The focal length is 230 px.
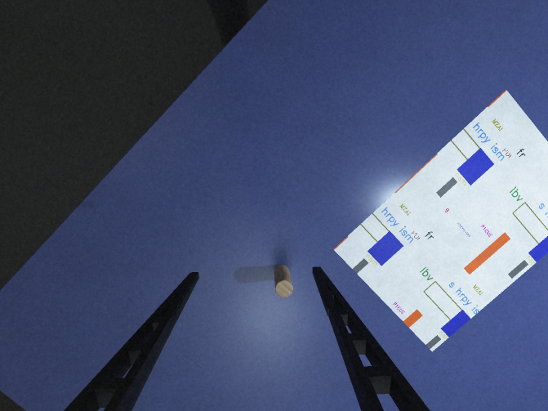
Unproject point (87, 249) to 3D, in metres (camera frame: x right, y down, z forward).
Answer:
(-0.246, 0.058, 0.300)

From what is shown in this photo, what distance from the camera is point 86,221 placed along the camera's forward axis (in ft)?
0.969

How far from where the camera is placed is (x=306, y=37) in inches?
10.89

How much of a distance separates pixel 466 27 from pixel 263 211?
33.8 cm

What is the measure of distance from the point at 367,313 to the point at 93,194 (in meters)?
0.398

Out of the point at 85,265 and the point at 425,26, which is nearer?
the point at 425,26

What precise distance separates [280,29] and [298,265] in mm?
298

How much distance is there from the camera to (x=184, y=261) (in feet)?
1.002

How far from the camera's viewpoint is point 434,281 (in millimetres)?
319

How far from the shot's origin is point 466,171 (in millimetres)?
302

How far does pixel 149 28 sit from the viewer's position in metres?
1.085

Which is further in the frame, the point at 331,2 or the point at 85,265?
the point at 85,265

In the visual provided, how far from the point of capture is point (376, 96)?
0.287m

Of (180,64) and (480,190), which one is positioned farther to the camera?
(180,64)

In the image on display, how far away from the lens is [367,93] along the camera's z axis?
287mm

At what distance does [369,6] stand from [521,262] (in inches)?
15.46

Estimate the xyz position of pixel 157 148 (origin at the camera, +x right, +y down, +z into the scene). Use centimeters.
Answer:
(-14.8, -7.2, 28.7)
